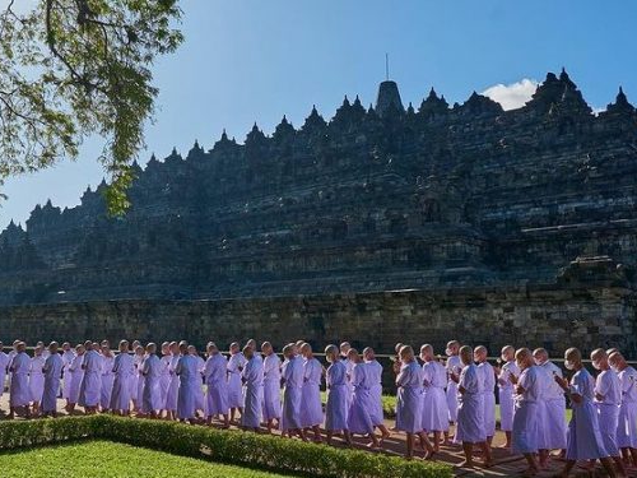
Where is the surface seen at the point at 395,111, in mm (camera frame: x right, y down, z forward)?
(4844, -8017, 42402)

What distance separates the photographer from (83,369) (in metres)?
14.6

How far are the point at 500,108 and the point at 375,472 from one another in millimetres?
30863

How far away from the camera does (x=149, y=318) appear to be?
2473 cm

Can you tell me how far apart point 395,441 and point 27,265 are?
41.4 meters

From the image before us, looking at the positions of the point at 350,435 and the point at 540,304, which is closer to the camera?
the point at 350,435

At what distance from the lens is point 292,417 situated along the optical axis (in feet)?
37.2

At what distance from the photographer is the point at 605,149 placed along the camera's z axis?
93.5ft

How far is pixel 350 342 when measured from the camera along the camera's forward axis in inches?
770

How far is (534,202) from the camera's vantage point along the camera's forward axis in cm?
2782

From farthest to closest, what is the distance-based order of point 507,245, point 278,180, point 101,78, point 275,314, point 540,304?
point 278,180 > point 507,245 > point 275,314 > point 540,304 > point 101,78

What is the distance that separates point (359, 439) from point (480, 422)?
297 centimetres

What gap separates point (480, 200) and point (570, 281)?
14176 mm

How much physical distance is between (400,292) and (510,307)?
9.77 feet

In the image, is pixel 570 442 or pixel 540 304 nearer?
pixel 570 442

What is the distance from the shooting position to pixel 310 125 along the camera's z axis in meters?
47.8

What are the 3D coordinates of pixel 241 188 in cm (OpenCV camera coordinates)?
(-518, -342, 4513)

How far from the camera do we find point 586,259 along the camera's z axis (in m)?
15.9

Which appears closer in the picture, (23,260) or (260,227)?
(260,227)

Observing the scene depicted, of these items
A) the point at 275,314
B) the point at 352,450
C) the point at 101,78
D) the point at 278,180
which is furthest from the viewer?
the point at 278,180

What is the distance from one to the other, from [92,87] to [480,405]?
7767 mm

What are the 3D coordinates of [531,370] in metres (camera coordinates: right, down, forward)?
(2.78, 1.71, 8.80)

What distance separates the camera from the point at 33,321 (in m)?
29.1
